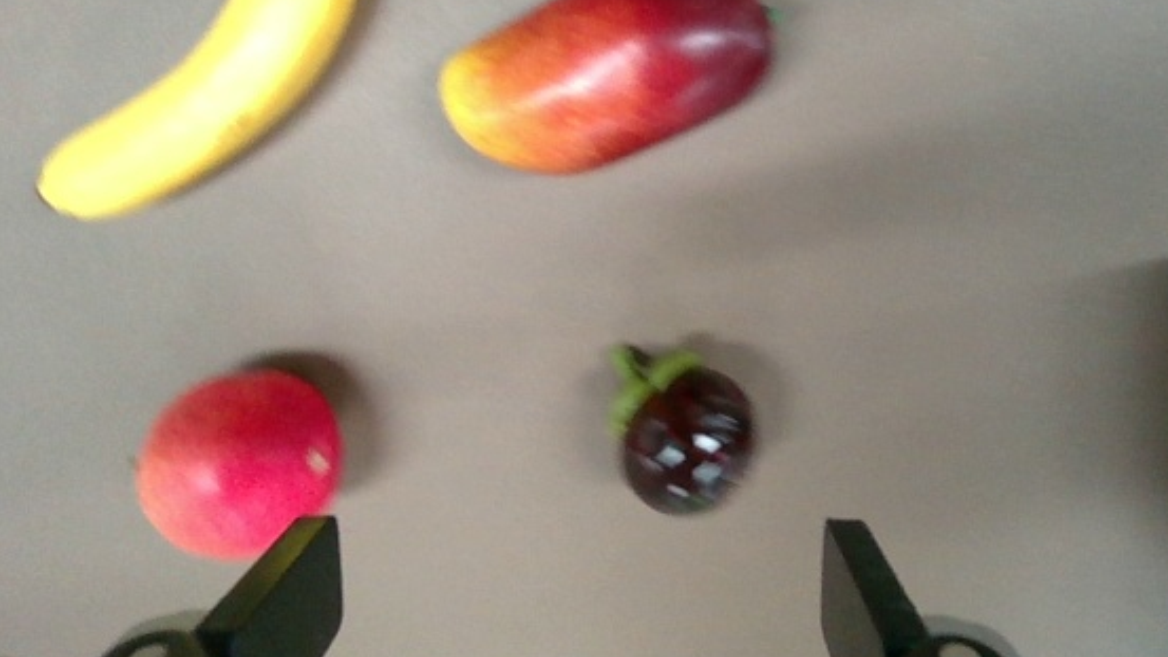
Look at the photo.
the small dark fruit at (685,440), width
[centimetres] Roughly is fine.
roughly 6 centimeters
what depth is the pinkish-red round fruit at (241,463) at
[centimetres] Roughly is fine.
roughly 32 centimeters
